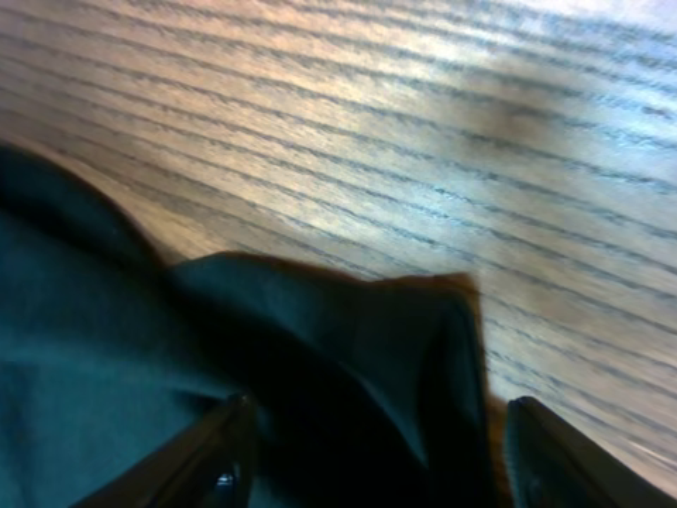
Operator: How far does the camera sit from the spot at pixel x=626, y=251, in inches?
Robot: Approximately 4.2 inches
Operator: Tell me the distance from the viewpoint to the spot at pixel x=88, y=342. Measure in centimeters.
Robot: Approximately 12.6 centimeters
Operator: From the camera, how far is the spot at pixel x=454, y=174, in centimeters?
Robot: Approximately 11.8 centimeters
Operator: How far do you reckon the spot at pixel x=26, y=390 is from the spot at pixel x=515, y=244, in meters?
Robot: Approximately 0.147 meters
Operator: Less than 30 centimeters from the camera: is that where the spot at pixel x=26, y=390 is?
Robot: Yes
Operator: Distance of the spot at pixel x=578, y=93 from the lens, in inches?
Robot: Approximately 4.1 inches
